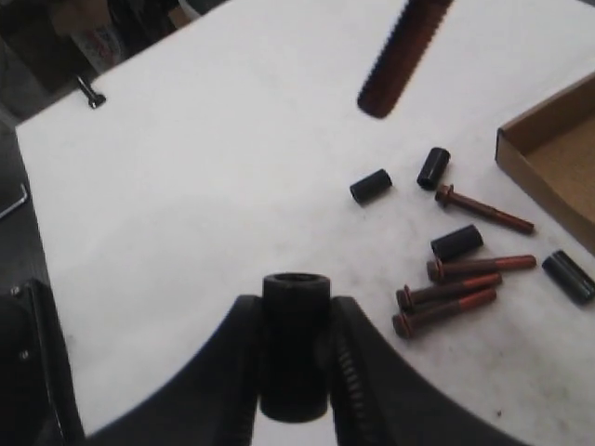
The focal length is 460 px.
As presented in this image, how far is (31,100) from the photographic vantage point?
2028mm

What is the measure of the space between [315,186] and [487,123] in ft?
0.536

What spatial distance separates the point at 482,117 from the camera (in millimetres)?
414

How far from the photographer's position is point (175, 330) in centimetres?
37.9

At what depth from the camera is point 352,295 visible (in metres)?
0.353

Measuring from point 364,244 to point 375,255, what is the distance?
13 mm

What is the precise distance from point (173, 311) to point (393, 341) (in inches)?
7.33

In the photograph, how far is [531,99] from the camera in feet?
1.346

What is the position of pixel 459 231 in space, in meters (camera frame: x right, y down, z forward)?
(0.121, 0.022, 0.343)

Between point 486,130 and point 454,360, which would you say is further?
point 486,130

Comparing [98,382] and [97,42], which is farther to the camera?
[97,42]

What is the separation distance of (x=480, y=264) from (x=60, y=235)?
0.408 metres

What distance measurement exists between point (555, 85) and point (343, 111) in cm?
19.3

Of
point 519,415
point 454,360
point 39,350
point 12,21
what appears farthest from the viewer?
point 12,21

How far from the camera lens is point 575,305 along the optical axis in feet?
1.004

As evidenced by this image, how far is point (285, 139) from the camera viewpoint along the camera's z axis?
467mm

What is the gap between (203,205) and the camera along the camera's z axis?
44.8 cm

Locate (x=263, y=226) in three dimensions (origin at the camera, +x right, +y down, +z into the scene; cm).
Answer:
(-3.2, 2.2, 41.4)

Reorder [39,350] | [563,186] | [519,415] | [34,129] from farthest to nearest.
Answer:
1. [34,129]
2. [39,350]
3. [563,186]
4. [519,415]

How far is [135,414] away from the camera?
6.6cm

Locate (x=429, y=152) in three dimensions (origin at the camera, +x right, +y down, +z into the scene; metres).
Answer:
(0.113, -0.043, 0.394)

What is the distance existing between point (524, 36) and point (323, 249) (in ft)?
0.975

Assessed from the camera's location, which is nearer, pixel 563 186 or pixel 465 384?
pixel 465 384
